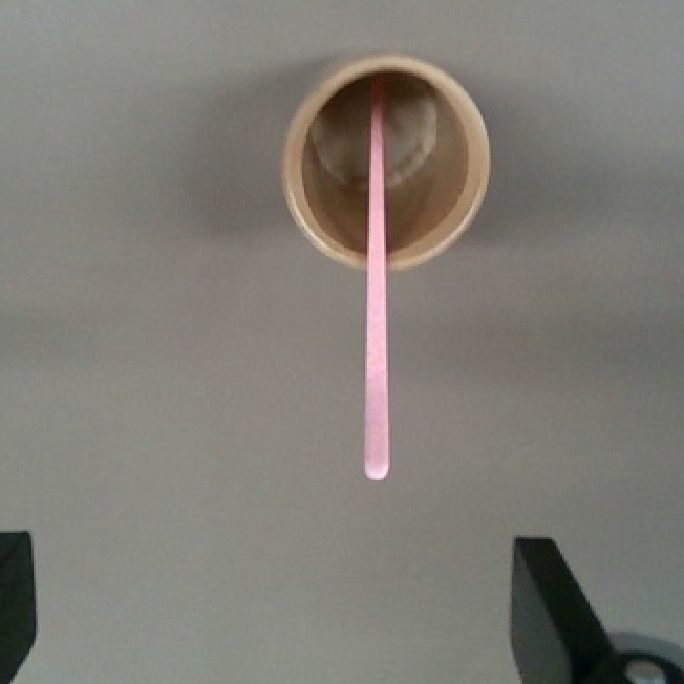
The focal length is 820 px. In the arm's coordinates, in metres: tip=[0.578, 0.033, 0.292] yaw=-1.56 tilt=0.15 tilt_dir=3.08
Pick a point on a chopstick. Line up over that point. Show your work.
Chopstick: at (376, 319)
Where the gripper would land: (314, 231)
Offset right in the image: about 0.026 m
Offset up in the image: about 0.001 m
Image right, in the arm's axes = (cos(yaw), sin(yaw)) = (cos(-1.56), sin(-1.56)) = (0.011, -1.000)
Image up, in the arm's axes = (-sin(yaw), cos(yaw)) = (1.000, 0.011)
Move = offset right * image right + offset up * image up = 0.026 * (0.011, -1.000) + 0.001 * (1.000, 0.011) = (0.001, -0.026) m
New position = tip + move = (0.578, 0.033) + (0.001, -0.026) = (0.579, 0.007) m
Length of the move = sqrt(0.001^2 + (-0.026)^2) = 0.026 m
Lined up before the move (within 0.02 m)? 0.026 >= 0.02, so no
